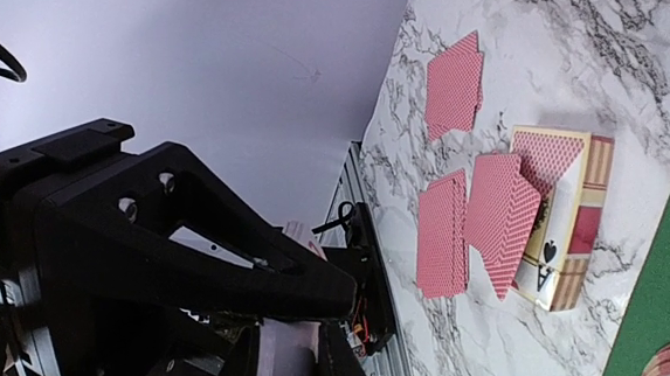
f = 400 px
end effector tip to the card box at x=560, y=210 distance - 153 millimetres
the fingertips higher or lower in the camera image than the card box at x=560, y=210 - lower
